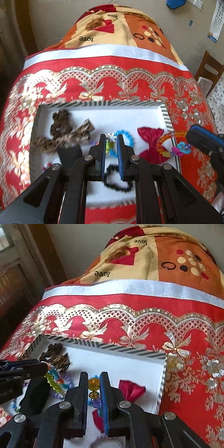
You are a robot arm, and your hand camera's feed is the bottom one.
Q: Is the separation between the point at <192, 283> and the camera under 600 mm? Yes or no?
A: yes
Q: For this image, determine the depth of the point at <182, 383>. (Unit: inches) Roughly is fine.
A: roughly 10 in
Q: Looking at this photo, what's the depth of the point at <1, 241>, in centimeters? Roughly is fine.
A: roughly 41 cm
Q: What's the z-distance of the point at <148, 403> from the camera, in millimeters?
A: roughly 237 mm
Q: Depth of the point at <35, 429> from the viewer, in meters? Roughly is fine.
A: roughly 0.06 m
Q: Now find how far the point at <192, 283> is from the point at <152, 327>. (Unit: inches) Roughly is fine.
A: roughly 7 in
